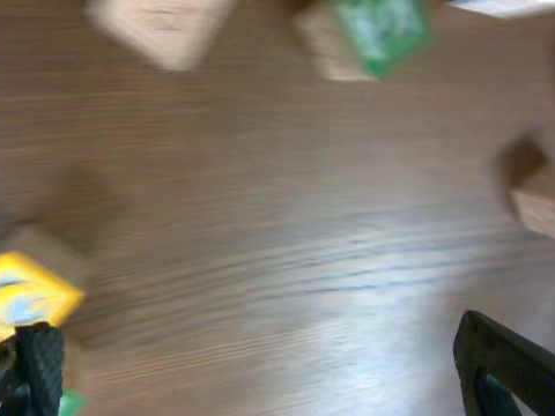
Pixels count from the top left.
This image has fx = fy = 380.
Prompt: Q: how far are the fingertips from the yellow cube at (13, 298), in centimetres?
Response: My estimate: 8.7 cm.

